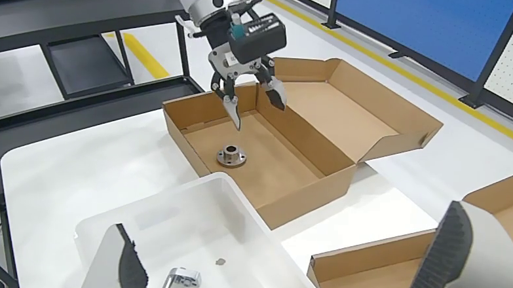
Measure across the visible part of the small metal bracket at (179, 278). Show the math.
Physical span ~ 4.5 cm
Endpoints: (164, 282), (199, 274)
Span in pixels = sqrt((199 - 164)**2 + (282 - 274)**2) = 36 px
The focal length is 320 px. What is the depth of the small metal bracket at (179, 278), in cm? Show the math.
Distance = focal length * physical span / span in pixels = 320 * 4.5 / 36 = 40.0 cm
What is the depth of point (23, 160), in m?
0.532
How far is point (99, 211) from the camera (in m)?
0.477
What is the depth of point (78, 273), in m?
0.409
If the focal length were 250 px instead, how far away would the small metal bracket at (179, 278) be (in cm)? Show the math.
Distance = focal length * physical span / span in pixels = 250 * 4.5 / 36 = 31.2 cm
